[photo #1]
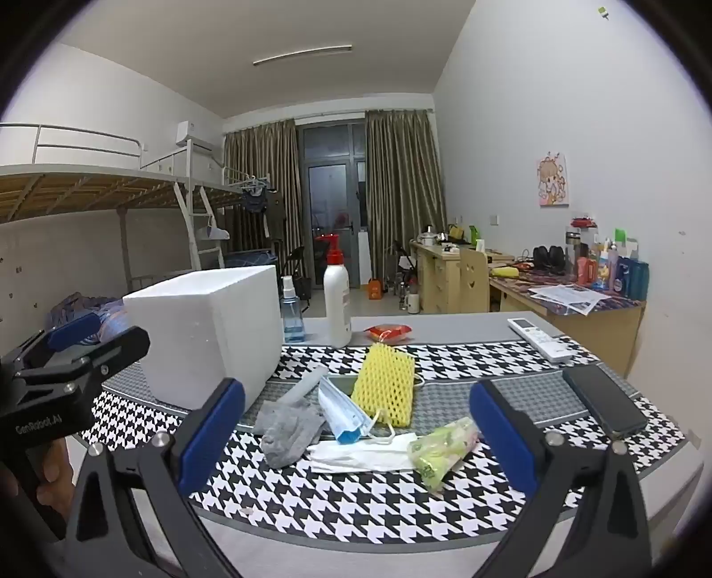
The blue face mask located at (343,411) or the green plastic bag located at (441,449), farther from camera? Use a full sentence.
Of the blue face mask located at (343,411) and the green plastic bag located at (441,449), the one farther from the camera is the blue face mask.
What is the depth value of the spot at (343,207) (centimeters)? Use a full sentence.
The depth of the spot at (343,207) is 397.4cm.
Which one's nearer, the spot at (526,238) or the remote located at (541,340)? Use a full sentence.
In the depth comparison of the spot at (526,238) and the remote located at (541,340), the closer one is the remote located at (541,340).
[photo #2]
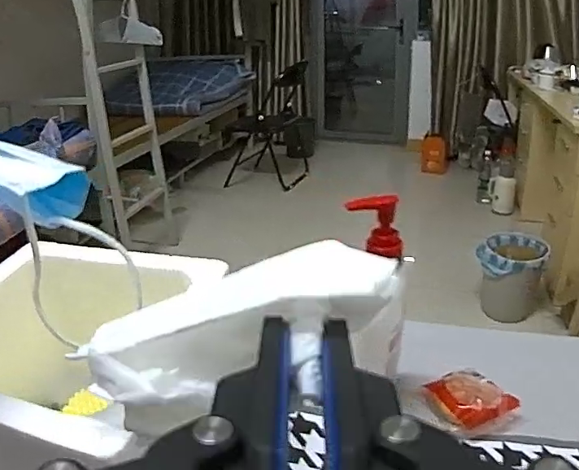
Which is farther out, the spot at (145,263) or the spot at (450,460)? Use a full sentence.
Checking the spot at (145,263) against the spot at (450,460), the farther from the camera turns out to be the spot at (145,263).
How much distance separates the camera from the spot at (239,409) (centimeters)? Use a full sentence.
From the viewpoint of this photo, the spot at (239,409) is 9.1cm away.
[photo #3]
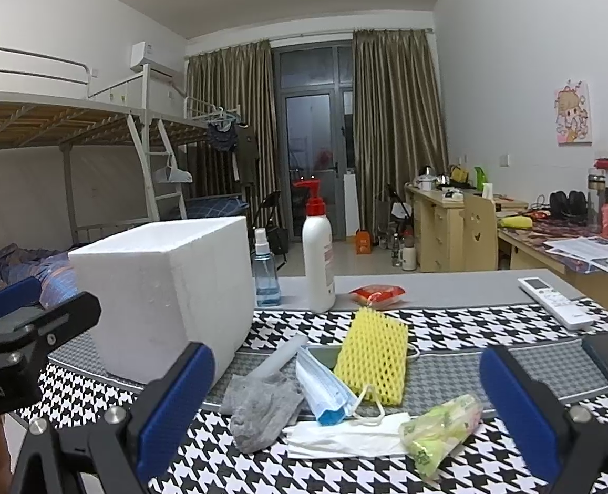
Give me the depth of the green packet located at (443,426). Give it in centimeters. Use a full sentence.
In camera coordinates, the green packet located at (443,426) has a depth of 19.3cm.
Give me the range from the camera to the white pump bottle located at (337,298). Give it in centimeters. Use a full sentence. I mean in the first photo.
Relative to the camera, the white pump bottle located at (337,298) sits at a depth of 46.8cm.
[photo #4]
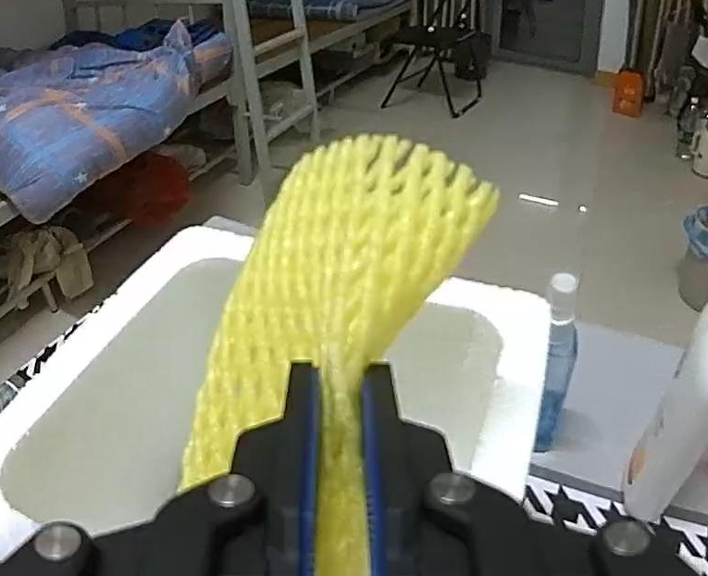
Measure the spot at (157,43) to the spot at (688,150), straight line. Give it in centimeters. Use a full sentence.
A straight line from the spot at (157,43) to the spot at (688,150) would be 240.0cm long.
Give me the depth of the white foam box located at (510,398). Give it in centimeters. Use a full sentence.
From where the picture was taken, the white foam box located at (510,398) is about 18.5cm away.
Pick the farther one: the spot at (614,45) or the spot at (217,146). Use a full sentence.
From the camera's viewpoint, the farther of the spot at (614,45) and the spot at (217,146) is the spot at (614,45).
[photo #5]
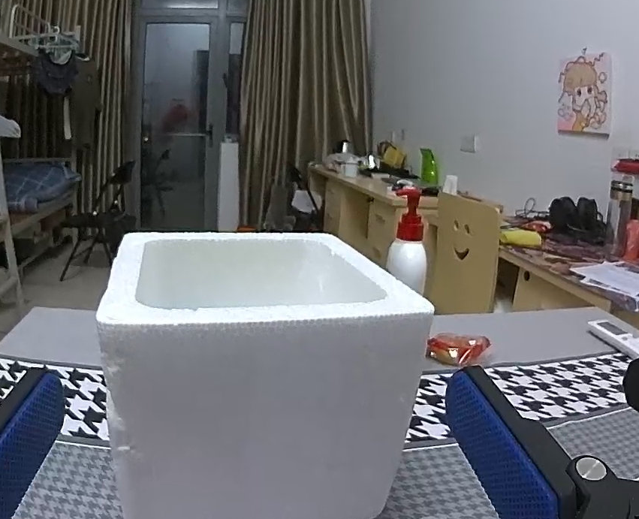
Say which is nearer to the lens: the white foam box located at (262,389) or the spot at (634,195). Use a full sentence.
Of the white foam box located at (262,389) and the spot at (634,195), the camera is closer to the white foam box located at (262,389).
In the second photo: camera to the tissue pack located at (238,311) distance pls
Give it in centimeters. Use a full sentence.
The photo places the tissue pack located at (238,311) at a depth of 12.5cm.
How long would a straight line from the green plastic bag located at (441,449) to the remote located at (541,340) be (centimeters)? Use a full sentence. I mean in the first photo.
The real-world distance between the green plastic bag located at (441,449) and the remote located at (541,340) is approximately 33.0cm.
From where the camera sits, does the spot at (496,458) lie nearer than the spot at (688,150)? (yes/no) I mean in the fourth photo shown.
Yes.
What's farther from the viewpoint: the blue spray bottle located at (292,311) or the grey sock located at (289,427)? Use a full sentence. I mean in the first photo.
Of the blue spray bottle located at (292,311) and the grey sock located at (289,427), the one farther from the camera is the blue spray bottle.
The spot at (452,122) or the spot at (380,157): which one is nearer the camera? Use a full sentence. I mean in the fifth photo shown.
Comparing how far the spot at (452,122) and the spot at (380,157) are from the camera, the nearer is the spot at (452,122).
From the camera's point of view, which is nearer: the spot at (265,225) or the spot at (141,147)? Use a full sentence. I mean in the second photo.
In the depth comparison of the spot at (265,225) and the spot at (141,147), the closer one is the spot at (141,147).
